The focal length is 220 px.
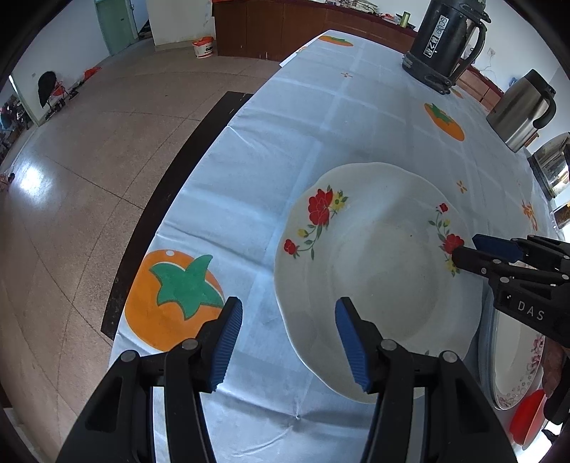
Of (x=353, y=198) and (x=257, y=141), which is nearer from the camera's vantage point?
(x=353, y=198)

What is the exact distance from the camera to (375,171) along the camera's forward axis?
159 mm

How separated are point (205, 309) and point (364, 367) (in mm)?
116

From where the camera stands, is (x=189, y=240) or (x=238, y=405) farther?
(x=189, y=240)

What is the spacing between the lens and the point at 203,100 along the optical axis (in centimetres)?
143.3

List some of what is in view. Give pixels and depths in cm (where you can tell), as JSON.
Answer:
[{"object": "light blue tablecloth", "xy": [306, 118], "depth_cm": 21.6}, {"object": "black thermos jug", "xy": [445, 39]}, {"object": "steel kettle", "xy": [520, 110]}, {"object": "white scalloped plate", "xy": [378, 271], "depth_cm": 15.9}, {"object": "metal pot", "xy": [552, 164]}, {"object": "pink-patterned dish", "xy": [513, 367]}]

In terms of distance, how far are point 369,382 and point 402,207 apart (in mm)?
151

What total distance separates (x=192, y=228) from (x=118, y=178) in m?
1.538

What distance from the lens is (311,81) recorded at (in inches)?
9.84

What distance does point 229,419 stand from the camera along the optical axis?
0.117 metres

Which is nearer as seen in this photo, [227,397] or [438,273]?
[227,397]

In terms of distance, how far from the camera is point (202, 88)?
150.4 centimetres

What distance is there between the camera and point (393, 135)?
8.70 inches

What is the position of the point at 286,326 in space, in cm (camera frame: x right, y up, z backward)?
(0.0, -4.5, -11.5)

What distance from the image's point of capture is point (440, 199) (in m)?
0.158

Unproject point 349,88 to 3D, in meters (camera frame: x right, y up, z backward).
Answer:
(0.091, 0.231, -0.252)

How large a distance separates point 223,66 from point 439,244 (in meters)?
2.573

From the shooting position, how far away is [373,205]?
167 mm
